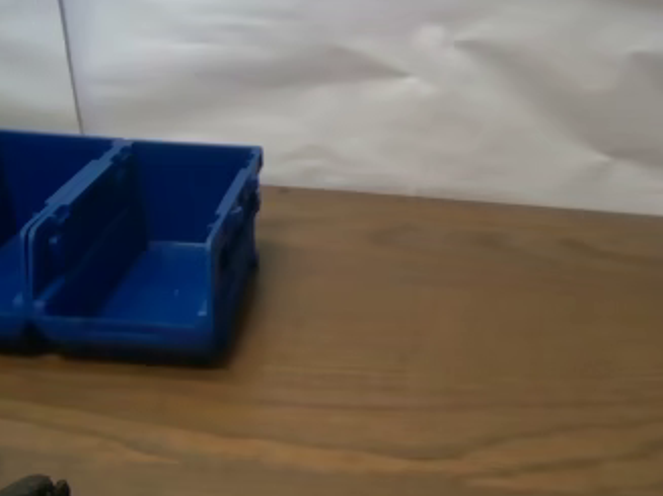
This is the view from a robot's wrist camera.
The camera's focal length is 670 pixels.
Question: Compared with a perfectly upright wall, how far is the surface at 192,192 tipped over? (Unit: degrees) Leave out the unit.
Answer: 1

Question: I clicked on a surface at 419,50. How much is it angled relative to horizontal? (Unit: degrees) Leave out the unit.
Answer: 89

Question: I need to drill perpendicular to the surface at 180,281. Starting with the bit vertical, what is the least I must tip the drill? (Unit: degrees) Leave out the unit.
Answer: 1

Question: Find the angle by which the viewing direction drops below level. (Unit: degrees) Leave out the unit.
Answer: 28

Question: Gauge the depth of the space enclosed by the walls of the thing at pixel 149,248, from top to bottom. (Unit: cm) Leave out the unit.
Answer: 8.0

